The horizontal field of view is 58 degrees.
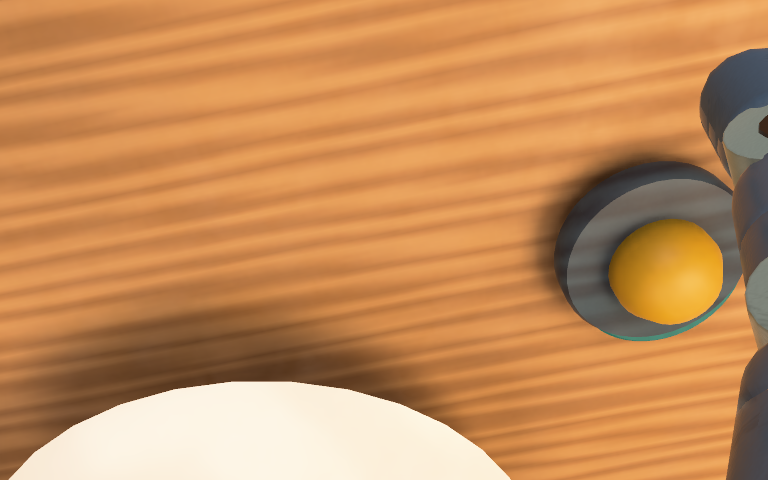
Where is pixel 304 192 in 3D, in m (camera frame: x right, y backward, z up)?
(-0.039, -0.338, 0.023)

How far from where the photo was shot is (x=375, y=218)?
0.348 m

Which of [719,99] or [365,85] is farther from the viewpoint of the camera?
[365,85]

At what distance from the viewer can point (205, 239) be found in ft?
1.139

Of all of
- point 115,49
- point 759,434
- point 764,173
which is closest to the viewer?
point 759,434

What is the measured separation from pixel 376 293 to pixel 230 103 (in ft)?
0.412

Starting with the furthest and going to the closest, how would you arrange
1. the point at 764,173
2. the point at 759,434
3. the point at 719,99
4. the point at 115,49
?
the point at 115,49 → the point at 719,99 → the point at 764,173 → the point at 759,434

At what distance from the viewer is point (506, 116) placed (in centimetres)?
32.5

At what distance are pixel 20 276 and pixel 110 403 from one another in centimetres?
9.2

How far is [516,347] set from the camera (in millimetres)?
395

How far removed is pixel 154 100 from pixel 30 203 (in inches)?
3.26

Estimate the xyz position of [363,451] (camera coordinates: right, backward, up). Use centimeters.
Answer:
(-1.0, -33.8, -10.3)

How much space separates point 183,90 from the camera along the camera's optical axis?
1.014 feet

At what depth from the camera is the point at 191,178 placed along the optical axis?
1.084ft

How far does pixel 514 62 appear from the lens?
0.313 metres

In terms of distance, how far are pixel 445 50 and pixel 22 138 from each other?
0.196 metres

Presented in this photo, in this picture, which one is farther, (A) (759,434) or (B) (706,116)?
(B) (706,116)

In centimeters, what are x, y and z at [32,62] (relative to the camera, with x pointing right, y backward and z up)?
(-15.2, -29.9, 7.7)

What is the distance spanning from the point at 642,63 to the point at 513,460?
0.257 metres

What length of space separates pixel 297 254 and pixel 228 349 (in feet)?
0.239

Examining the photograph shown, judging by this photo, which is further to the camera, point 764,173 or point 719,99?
point 719,99

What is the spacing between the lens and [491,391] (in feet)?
1.348

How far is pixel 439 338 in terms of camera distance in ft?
1.275
